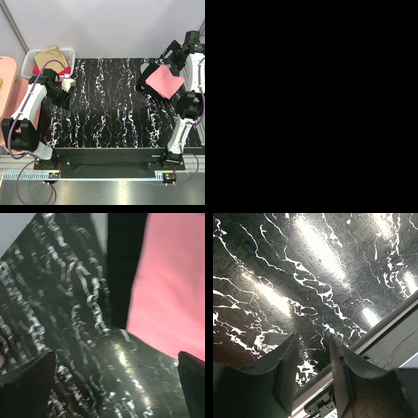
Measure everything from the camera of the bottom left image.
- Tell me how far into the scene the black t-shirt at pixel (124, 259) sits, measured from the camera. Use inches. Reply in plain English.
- Along the camera's viewing axis, the black t-shirt at pixel (124, 259) is 12.6 in out.
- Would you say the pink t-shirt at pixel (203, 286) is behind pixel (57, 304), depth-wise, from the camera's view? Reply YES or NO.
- NO
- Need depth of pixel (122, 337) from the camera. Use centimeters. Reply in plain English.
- The camera is separated from pixel (122, 337) by 42.0 cm.
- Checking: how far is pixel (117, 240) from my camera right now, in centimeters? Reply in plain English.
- Pixel (117, 240) lies at roughly 31.7 cm from the camera.
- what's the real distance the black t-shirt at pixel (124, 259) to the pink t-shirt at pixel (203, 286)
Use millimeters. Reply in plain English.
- A string stretched from the black t-shirt at pixel (124, 259) to the pink t-shirt at pixel (203, 286) would measure 125 mm.
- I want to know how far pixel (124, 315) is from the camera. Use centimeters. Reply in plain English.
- The distance between the lens and pixel (124, 315) is 34.9 cm.
